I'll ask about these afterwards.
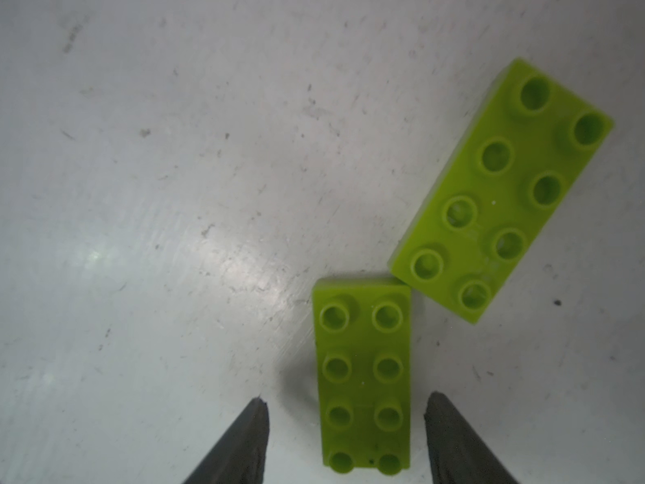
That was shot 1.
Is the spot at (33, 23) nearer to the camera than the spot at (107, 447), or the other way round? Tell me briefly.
Should be the spot at (33, 23).
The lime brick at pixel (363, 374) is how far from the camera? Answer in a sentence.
The depth is 86 mm.
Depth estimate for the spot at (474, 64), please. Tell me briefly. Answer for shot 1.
Roughly 80 mm from the viewpoint.
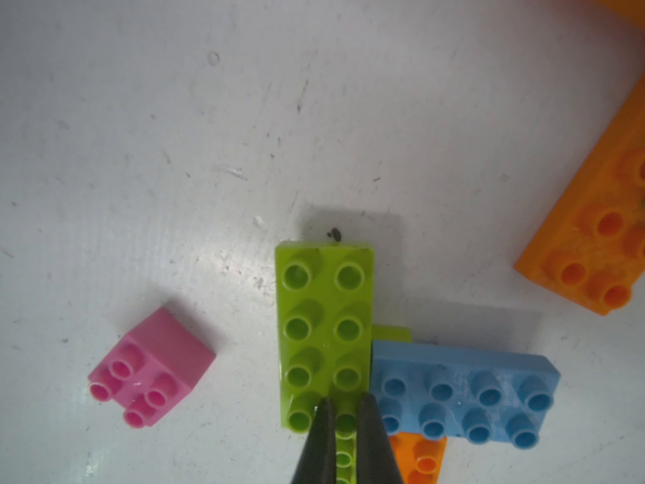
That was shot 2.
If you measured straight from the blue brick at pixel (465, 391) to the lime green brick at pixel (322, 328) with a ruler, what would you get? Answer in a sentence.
That's roughly 54 mm.
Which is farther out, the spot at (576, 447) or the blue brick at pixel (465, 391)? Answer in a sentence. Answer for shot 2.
The spot at (576, 447) is further away.
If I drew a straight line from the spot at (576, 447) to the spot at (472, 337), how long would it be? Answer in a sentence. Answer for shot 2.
My estimate is 80 mm.
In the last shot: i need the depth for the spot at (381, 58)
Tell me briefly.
Looks like 83 mm.
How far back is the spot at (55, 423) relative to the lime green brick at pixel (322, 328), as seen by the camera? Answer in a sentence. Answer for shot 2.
The spot at (55, 423) is farther by 53 mm.
